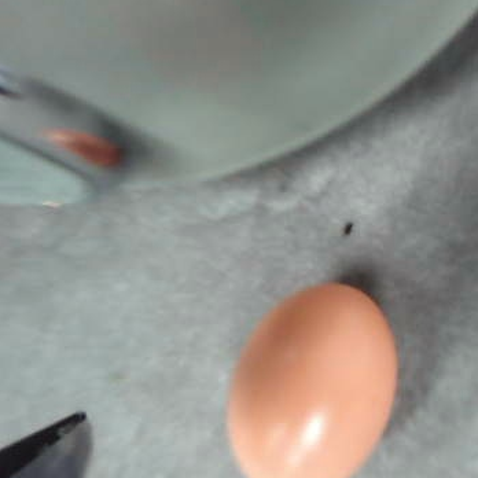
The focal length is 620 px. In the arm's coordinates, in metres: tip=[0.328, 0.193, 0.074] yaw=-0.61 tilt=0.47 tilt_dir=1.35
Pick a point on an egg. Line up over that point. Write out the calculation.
Egg: pixel (315, 390)
Going straight down, the gripper lands at: (328, 422)
Gap right in the image: about -0.003 m
Gap up in the image: about 0.008 m
Image right, in the arm's axes = (cos(yaw), sin(yaw)) = (cos(-0.61), sin(-0.61)) = (0.820, -0.573)
Image up, in the arm's axes = (-sin(yaw), cos(yaw)) = (0.573, 0.820)
Move = gap right * image right + gap up * image up = -0.003 * (0.820, -0.573) + 0.008 * (0.573, 0.820) = (0.002, 0.008) m
Target = tip + move = (0.328, 0.193) + (0.002, 0.008) = (0.330, 0.201) m
Length of the move = sqrt(0.002^2 + 0.008^2) = 0.008 m
Lined up before the move (within 0.02 m)? 0.008 < 0.02, so yes
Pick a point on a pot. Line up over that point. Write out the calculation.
Pot: pixel (279, 67)
Going straight down, the gripper lands at: (328, 422)
Gap right in the image: about -0.001 m
Gap up in the image: about 0.066 m
Image right, in the arm's axes = (cos(yaw), sin(yaw)) = (cos(-0.61), sin(-0.61)) = (0.820, -0.573)
Image up, in the arm's axes = (-sin(yaw), cos(yaw)) = (0.573, 0.820)
Move = gap right * image right + gap up * image up = -0.001 * (0.820, -0.573) + 0.066 * (0.573, 0.820) = (0.037, 0.055) m
Target = tip + move = (0.328, 0.193) + (0.037, 0.055) = (0.365, 0.248) m
Length of the move = sqrt(0.037^2 + 0.055^2) = 0.066 m
Lined up before the move (within 0.02 m)? 0.066 >= 0.02, so no
